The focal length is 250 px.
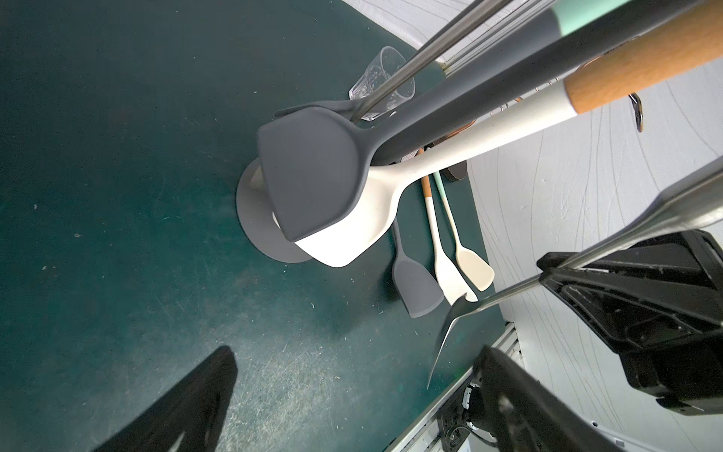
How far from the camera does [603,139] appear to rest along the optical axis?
0.527 m

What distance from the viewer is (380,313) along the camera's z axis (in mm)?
391

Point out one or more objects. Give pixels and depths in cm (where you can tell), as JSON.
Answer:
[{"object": "white spatula", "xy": [353, 242], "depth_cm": 21.4}, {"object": "dark grey spatula", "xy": [313, 176]}]

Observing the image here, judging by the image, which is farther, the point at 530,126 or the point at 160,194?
the point at 160,194

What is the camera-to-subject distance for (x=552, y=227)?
602 mm

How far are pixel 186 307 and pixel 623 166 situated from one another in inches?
30.26

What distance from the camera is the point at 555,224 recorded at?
599mm

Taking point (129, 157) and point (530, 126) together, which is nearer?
point (530, 126)

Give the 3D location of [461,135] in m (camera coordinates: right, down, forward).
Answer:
(0.058, -0.043, 0.141)

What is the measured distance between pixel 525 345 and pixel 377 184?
28.65 inches

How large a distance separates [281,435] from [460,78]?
0.341 meters

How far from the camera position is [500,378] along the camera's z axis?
0.274 ft

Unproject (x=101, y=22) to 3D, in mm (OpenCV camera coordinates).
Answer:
(-241, -173, 237)

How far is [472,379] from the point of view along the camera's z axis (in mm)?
495

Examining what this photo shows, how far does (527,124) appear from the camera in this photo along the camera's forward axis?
117mm

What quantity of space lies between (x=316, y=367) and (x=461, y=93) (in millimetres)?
308

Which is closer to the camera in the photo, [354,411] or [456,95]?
[456,95]

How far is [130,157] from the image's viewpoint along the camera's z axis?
0.231 meters
